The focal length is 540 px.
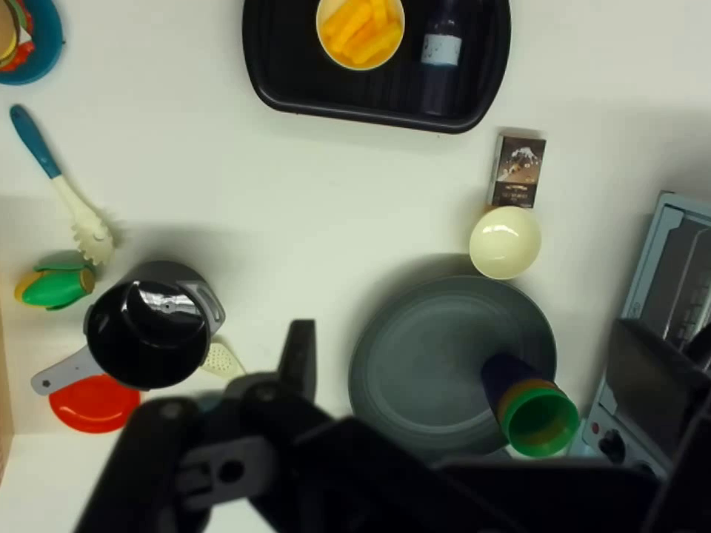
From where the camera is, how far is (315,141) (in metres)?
0.56

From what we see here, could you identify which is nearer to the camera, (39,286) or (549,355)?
(39,286)

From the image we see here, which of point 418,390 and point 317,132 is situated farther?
point 418,390

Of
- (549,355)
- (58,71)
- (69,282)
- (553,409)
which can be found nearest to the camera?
(58,71)

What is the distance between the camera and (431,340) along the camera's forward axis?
0.65 m

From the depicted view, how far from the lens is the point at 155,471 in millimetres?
91

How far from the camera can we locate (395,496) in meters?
0.08

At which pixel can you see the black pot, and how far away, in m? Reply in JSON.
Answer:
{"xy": [149, 334], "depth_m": 0.598}

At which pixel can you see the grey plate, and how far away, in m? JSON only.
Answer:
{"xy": [426, 356], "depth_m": 0.656}

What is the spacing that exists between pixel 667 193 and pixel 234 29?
0.51 metres

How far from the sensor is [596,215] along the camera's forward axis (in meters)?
0.63

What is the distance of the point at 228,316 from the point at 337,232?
15.7 cm

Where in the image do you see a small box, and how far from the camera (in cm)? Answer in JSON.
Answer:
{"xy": [517, 170], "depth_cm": 58.8}

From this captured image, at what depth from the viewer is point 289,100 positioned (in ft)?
1.72

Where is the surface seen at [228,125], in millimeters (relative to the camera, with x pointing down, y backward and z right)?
(-143, -549, -128)

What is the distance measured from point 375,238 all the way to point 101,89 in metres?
0.31

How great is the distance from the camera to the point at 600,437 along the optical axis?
0.66m

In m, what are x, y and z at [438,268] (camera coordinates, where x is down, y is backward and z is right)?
(0.002, -0.627, 0.096)

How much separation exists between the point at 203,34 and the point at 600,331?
1.862ft

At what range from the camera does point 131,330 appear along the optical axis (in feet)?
1.93

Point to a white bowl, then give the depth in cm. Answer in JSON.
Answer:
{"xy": [360, 33], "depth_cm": 51.3}

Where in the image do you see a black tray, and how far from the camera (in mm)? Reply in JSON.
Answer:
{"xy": [374, 115], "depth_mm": 539}
